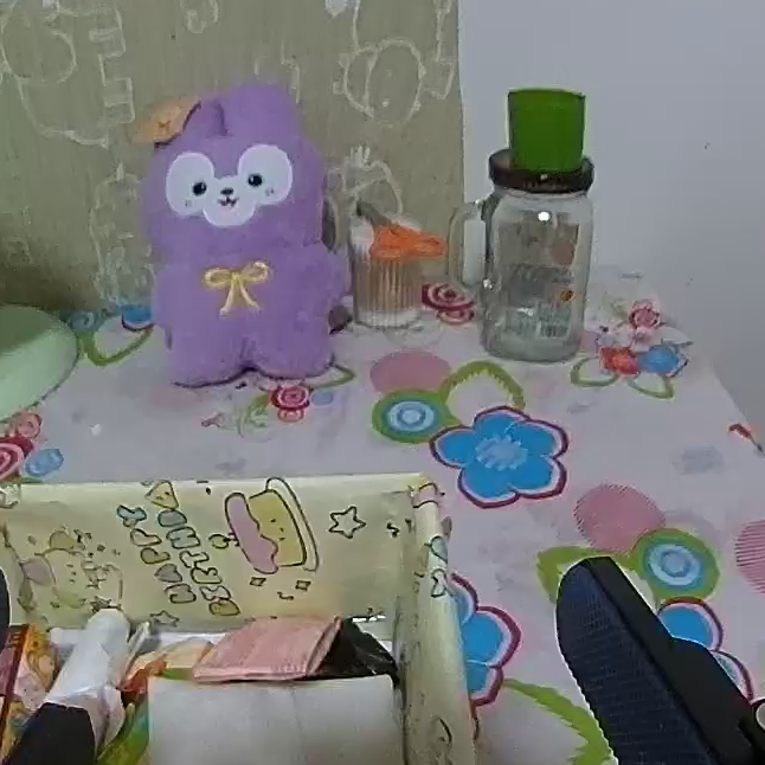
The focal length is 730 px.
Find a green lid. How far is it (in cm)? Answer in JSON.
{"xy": [546, 116], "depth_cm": 41.5}
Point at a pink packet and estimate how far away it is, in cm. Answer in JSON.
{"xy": [289, 645], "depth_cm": 24.4}
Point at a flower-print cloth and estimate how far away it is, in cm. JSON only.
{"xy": [625, 452], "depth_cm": 40.5}
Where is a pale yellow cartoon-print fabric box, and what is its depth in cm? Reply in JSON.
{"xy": [184, 554], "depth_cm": 29.3}
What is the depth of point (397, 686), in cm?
24.8
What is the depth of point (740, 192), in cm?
56.3
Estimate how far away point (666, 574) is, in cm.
32.4
